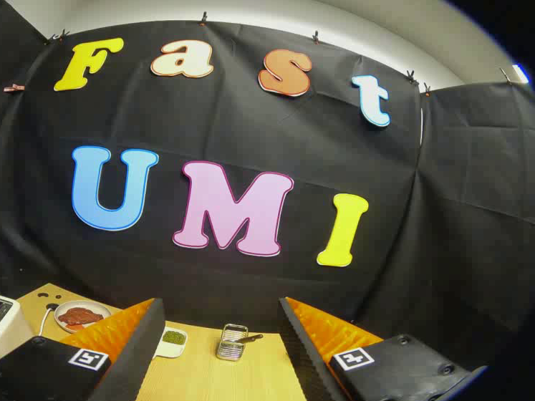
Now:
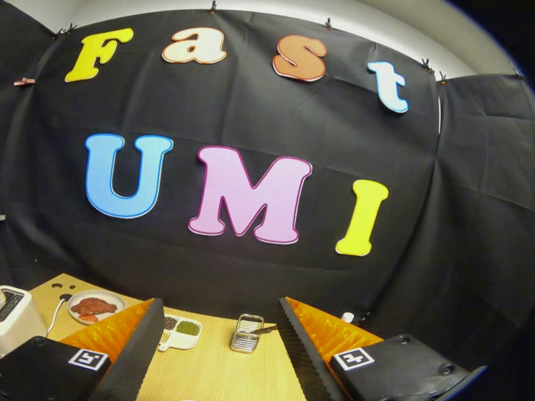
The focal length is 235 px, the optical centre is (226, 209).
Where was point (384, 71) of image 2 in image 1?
[368, 85]
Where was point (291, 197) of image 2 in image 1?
[273, 211]
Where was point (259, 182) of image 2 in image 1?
[242, 197]
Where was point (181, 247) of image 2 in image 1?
[165, 259]
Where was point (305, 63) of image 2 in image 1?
[290, 78]
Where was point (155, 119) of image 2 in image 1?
[142, 133]
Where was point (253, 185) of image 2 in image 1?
[236, 200]
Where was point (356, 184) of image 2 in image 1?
[337, 198]
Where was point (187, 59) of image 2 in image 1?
[175, 72]
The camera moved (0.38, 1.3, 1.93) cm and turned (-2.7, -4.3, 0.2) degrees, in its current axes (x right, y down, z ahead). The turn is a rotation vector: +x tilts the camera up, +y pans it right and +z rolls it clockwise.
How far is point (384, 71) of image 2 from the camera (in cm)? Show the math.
Same point in image 1: (368, 85)
Lens distortion: too large to triangulate
Depth by eye ≈ 63.5 cm
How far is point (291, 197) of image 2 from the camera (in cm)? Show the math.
Same point in image 1: (273, 211)
Lens distortion: small
Corrected for the turn = (273, 211) rotated by (2.7, 4.3, -0.2) degrees = (292, 200)
Parallax in y = 200 - 197 = 3 px, too small to triangulate
Depth by eye ≈ 70.8 cm
